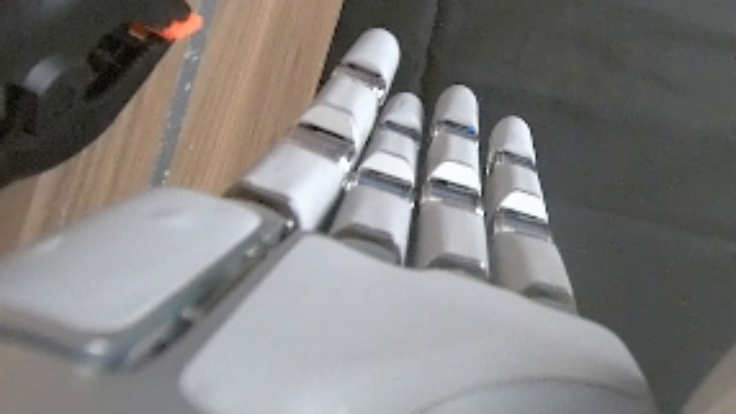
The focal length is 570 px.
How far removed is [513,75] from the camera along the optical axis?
0.551 metres

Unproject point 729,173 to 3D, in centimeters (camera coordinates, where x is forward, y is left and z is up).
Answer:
(53.1, -37.8, 2.8)

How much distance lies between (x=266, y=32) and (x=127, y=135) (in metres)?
0.139

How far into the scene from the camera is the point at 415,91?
1.865 ft

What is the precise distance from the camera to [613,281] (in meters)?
0.574

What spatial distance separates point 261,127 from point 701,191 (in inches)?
16.97

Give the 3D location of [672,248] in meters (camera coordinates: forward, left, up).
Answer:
(0.557, -0.320, -0.045)

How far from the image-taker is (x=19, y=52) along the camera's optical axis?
0.173m

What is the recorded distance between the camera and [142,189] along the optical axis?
0.332 m

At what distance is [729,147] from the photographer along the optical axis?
1.724 feet

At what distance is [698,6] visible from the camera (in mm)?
504

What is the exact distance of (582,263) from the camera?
22.67 inches

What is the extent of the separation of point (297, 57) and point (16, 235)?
27.0 cm

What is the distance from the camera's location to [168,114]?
1.077 ft

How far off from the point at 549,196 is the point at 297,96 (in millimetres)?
259

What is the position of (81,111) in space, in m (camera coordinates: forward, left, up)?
(0.211, 0.086, 0.029)
